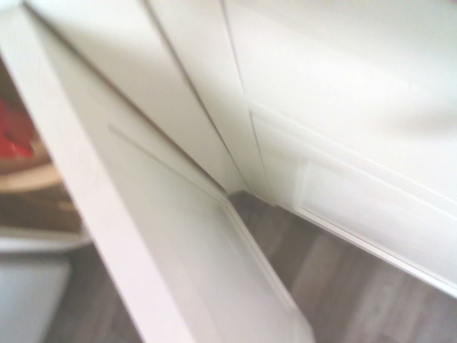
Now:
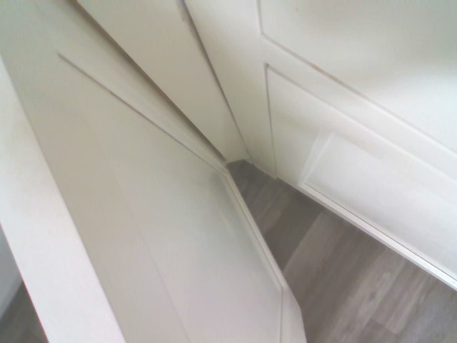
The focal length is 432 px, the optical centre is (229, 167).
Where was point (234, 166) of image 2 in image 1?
[235, 197]
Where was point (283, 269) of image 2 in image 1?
[291, 290]
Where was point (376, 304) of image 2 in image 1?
[382, 317]
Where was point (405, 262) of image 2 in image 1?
[403, 274]
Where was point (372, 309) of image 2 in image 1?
[378, 323]
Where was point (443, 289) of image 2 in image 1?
[443, 297]
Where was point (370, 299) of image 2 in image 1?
[375, 312]
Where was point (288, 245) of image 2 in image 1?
[293, 268]
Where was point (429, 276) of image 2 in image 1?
[428, 286]
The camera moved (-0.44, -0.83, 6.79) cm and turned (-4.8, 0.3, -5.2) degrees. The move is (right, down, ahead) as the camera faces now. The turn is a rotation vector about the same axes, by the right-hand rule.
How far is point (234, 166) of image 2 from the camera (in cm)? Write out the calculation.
Match in image 1: (235, 197)
Lens distortion: small
Without the rotation = (235, 197) rotated by (4.8, -0.3, 5.2) degrees = (232, 161)
Shift in y = 161 - 166 = -5 px, too small to triangulate
Depth ≈ 90.3 cm
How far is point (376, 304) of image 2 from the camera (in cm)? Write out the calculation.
Match in image 1: (382, 317)
Lens distortion: small
Without the rotation = (382, 317) rotated by (4.8, -0.3, 5.2) degrees = (363, 290)
Shift in y = 290 - 304 = -14 px
Pixels from centre = 290 - 167 = 123 px
Depth = (focal length × move down - pixels from centre × move ahead) / shift = (432 × (-0.83) - 123 × 6.79) / (-14) = (-358.56 - 835.17) / (-14) = -1193.73 / (-14) = 85.3 cm
